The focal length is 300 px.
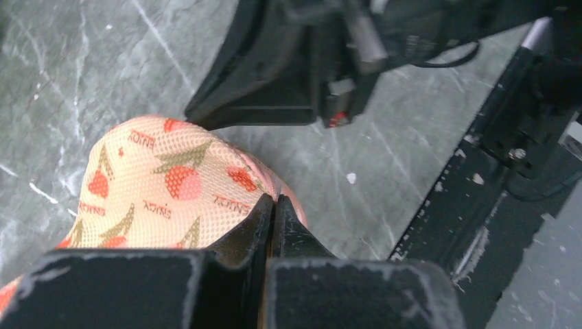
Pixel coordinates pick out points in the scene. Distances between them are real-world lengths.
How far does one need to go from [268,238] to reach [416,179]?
0.785ft

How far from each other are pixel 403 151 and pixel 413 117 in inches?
1.43

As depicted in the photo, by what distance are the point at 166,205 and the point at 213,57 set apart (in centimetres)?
16.4

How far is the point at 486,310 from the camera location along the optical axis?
287 millimetres

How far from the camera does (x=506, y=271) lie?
29.0 cm

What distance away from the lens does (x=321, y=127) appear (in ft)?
0.949

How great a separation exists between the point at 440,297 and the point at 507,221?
0.333m

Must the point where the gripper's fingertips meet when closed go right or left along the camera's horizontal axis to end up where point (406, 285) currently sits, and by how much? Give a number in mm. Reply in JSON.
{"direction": "right", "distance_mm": 19}

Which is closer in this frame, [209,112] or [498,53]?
[209,112]

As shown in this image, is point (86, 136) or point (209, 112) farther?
point (86, 136)

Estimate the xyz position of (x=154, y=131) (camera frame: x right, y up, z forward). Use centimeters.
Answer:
(-7.8, 2.0, 17.0)

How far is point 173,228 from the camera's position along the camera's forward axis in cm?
18.8

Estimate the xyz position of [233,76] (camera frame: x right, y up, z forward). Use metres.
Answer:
(-0.028, 0.044, 0.145)

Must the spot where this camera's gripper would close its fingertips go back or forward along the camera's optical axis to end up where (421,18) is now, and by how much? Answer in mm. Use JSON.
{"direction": "back", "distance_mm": 32}

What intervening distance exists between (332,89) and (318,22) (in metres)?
0.043

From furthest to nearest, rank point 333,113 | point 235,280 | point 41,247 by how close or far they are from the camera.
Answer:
1. point 41,247
2. point 333,113
3. point 235,280

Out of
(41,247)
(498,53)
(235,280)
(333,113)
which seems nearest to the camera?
(235,280)

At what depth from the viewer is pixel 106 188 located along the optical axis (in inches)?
7.64

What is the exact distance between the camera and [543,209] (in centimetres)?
29.7

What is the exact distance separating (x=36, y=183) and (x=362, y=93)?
0.300 metres

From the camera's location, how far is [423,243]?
0.951ft

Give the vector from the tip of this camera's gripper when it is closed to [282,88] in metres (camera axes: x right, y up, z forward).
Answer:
(0.002, 0.059, 0.011)

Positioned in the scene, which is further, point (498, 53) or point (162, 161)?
point (498, 53)

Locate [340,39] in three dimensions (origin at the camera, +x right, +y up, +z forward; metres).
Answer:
(0.019, 0.046, 0.108)

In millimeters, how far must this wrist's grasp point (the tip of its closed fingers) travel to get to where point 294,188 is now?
136

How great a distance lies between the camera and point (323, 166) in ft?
0.942

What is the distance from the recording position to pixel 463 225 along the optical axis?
0.292 metres
